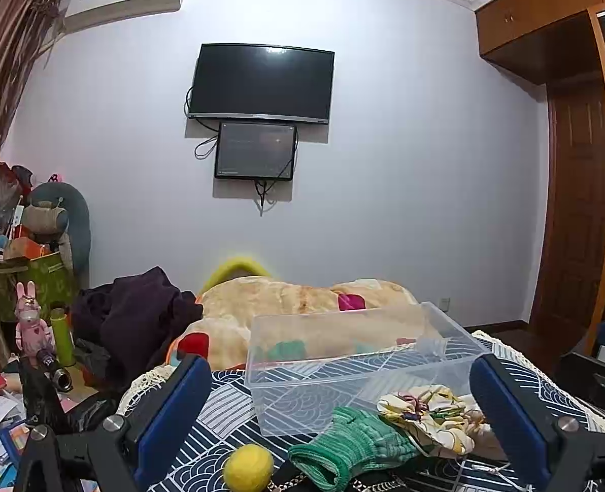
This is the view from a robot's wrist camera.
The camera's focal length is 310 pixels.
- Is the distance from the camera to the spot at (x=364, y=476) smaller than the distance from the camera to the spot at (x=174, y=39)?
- Yes.
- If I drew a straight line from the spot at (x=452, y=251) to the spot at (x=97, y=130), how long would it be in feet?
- 7.6 feet.
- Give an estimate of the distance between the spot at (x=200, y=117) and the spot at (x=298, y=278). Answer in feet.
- 3.4 feet.
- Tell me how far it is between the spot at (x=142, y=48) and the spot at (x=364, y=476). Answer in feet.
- 6.8 feet.
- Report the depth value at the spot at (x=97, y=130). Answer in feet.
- 4.7 feet.
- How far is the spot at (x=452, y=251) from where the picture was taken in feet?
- 6.1 feet.
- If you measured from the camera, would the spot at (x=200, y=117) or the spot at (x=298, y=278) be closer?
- The spot at (x=200, y=117).
